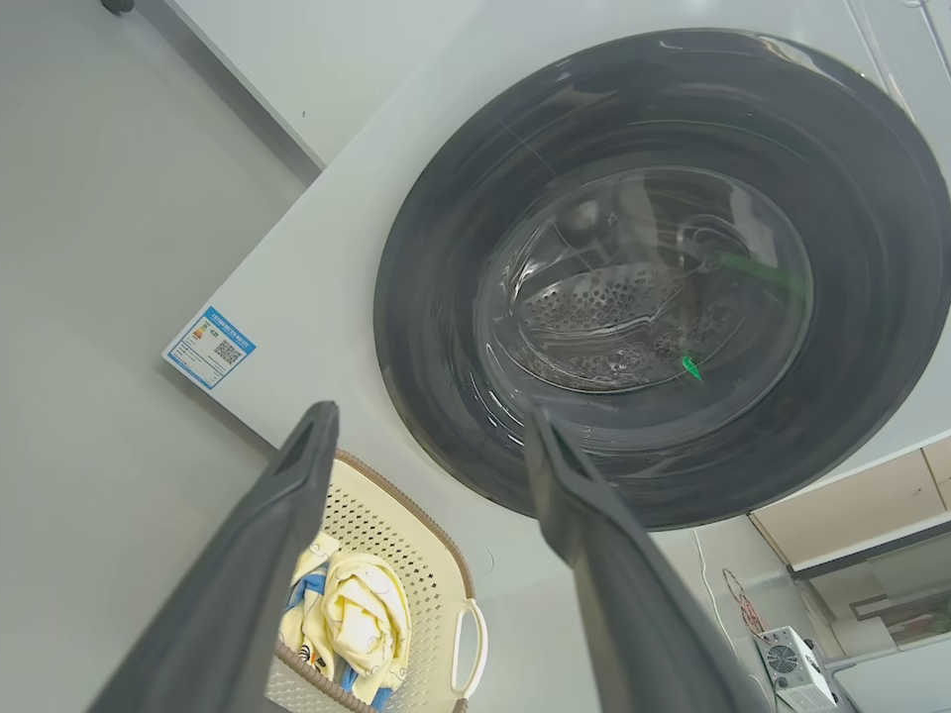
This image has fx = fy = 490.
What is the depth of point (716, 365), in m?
0.483
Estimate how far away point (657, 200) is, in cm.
41.2
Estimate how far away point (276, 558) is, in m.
0.076
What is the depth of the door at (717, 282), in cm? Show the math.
True size ≈ 46.1 cm
Opposite edges: (386, 242), (947, 311)
Size in the image = √((947 - 386)² + (311 - 242)²) = 565 px
Depth = focal length · true size / size in the image = 490 · 46.1 / 565 = 40.0 cm
